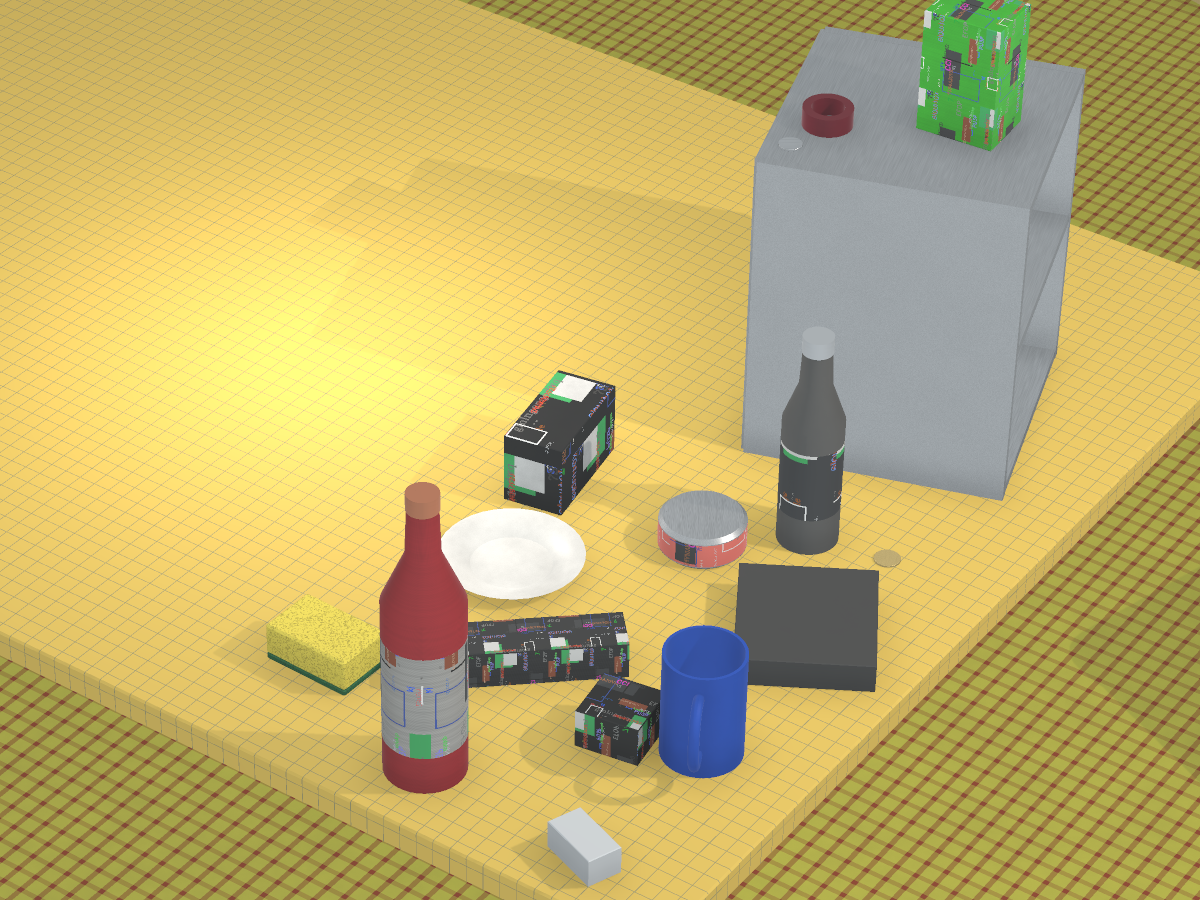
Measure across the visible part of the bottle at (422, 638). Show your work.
True size ≈ 7.4 cm
Edge pixels: (380, 638), (467, 638)
Size in the image = 467 - 380 = 87 px
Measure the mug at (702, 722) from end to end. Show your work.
True size ≈ 13.4 cm
Edge pixels: (701, 777), (706, 625)
Size in the image = √((706 - 701)² + (777 - 625)²) = 152 px
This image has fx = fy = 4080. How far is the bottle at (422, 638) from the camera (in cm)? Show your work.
Depth = focal length · true size / size in the image = 4080 · 7.4 / 87 = 347.0 cm
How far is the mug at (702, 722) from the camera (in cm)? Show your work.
Depth = focal length · true size / size in the image = 4080 · 13.4 / 152 = 359.7 cm
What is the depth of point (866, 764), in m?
4.902
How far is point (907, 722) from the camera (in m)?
4.967
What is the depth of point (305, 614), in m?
3.708
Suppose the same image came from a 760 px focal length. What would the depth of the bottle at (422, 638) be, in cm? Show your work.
Depth = focal length · true size / size in the image = 760 · 7.4 / 87 = 64.6 cm
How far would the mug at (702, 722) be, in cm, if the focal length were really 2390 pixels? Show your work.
Depth = focal length · true size / size in the image = 2390 · 13.4 / 152 = 210.7 cm
